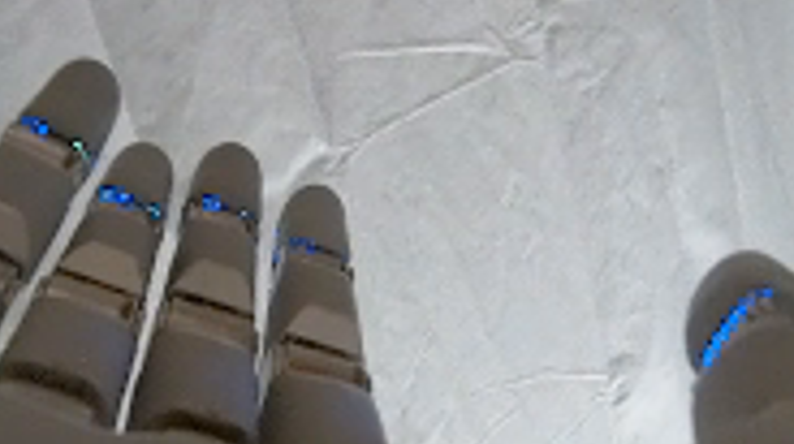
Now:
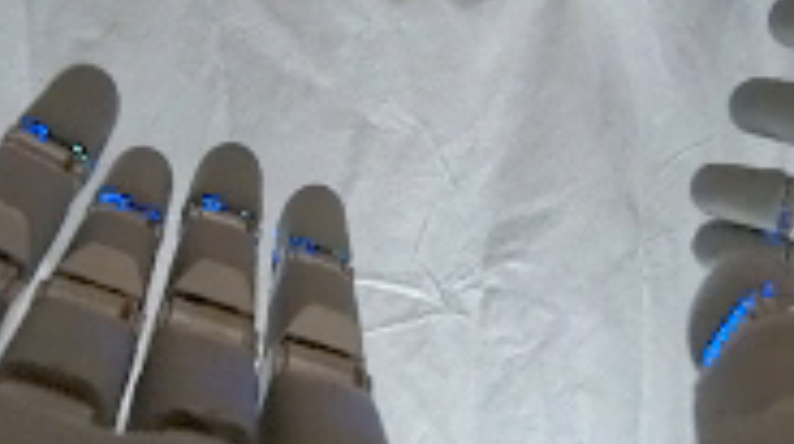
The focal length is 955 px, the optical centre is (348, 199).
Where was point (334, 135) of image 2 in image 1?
out of view
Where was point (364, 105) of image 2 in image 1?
out of view
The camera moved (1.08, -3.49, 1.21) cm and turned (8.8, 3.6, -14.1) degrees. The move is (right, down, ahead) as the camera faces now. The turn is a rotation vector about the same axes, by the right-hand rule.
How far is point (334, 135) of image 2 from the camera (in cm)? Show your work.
Match in image 1: out of view, so can't triangulate
Estimated depth ~ 60.6 cm
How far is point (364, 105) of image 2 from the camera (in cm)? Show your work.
Match in image 1: out of view, so can't triangulate
Estimated depth ~ 61.7 cm
